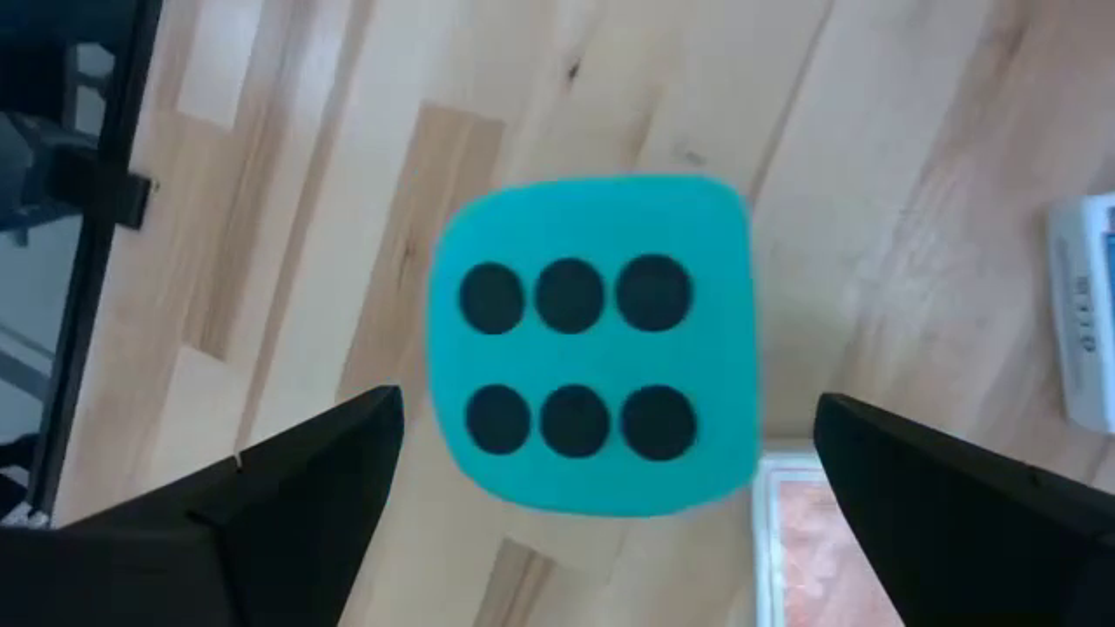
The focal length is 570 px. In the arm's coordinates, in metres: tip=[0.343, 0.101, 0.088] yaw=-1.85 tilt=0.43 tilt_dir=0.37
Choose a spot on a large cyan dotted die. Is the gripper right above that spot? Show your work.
Large cyan dotted die: pixel (594, 356)
Where the gripper would land: (620, 403)
Error right in the picture ~ -0.006 m
Error up in the picture ~ 0.010 m
Picture right, in the arm's axes = (cos(yaw), sin(yaw)) = (cos(-1.85), sin(-1.85)) = (-0.276, -0.961)
Picture up, in the arm's axes = (-sin(yaw), cos(yaw)) = (0.961, -0.276)
Move = error right * picture right + error up * picture up = -0.006 * (-0.276, -0.961) + 0.010 * (0.961, -0.276) = (0.011, 0.003) m
Target = tip + move = (0.343, 0.101) + (0.011, 0.003) = (0.354, 0.104) m
Distance to move = sqrt(0.011**2 + 0.003**2) = 0.011 m
Lined up (within 0.02 m)? 0.011 < 0.02, so yes
